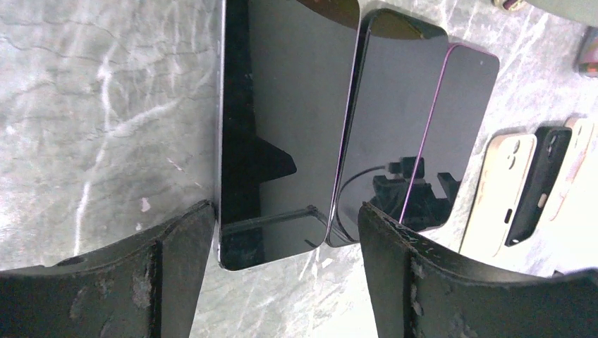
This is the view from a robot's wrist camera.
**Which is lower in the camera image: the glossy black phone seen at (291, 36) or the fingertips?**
the fingertips

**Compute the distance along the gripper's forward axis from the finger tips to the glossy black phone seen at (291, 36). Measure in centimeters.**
5.2

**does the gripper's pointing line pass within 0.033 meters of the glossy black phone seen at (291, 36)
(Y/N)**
N

